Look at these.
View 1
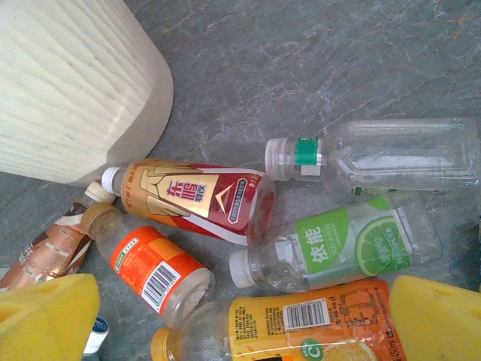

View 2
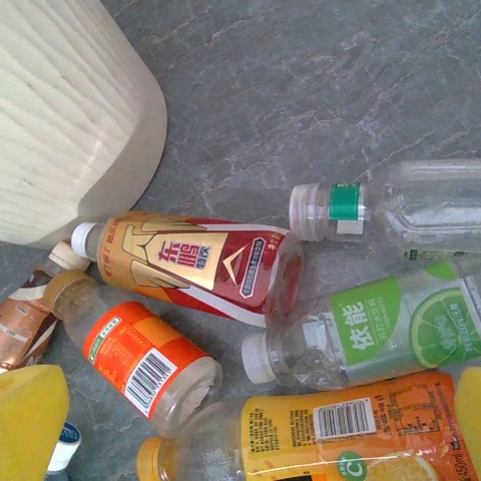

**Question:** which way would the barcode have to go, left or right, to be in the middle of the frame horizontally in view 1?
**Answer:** Right

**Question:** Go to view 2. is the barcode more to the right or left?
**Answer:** Left

